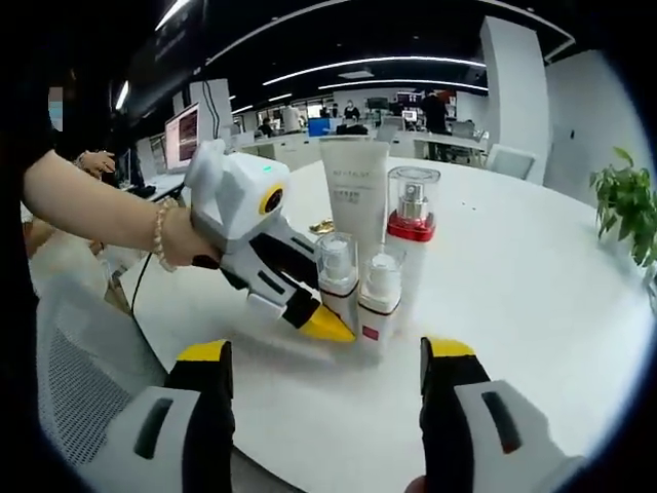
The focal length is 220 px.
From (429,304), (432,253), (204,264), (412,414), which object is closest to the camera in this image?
(412,414)

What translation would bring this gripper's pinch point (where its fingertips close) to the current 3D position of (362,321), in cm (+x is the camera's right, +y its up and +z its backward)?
(1.9, -0.5, -3.8)

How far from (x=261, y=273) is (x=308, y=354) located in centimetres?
10.5

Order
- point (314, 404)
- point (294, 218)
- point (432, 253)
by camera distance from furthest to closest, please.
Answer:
point (294, 218) > point (432, 253) > point (314, 404)

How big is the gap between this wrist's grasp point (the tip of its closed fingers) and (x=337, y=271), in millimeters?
50

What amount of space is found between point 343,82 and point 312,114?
4.181 ft

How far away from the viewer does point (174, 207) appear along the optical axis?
0.169m

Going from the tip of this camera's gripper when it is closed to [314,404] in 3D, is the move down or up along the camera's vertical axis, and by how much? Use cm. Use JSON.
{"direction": "down", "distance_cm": 8.9}

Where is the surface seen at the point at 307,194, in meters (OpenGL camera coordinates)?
(-0.054, 0.156, -0.631)

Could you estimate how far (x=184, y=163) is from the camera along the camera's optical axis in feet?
2.082

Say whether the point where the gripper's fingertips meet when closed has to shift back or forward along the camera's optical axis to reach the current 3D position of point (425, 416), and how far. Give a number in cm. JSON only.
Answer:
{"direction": "back", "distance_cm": 6.9}

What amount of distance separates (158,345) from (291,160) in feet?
9.583

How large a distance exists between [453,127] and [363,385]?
4106 mm

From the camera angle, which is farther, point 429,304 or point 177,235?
point 429,304

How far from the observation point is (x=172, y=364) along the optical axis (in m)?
0.194

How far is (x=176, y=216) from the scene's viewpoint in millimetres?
162

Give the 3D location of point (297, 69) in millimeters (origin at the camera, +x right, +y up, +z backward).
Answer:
(-673, 4227, -3846)

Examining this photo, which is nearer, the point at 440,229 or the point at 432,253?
the point at 432,253

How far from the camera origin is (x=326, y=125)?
2597mm

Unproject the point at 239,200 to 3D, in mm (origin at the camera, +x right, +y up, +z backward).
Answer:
(-60, 32, -140)

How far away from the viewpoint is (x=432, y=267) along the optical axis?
300 mm

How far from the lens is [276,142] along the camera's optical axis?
2.764 m

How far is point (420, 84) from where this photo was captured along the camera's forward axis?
166.76 inches

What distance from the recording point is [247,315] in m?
0.264

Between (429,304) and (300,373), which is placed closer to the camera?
(300,373)

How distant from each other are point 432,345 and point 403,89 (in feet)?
21.122

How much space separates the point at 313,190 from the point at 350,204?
491mm
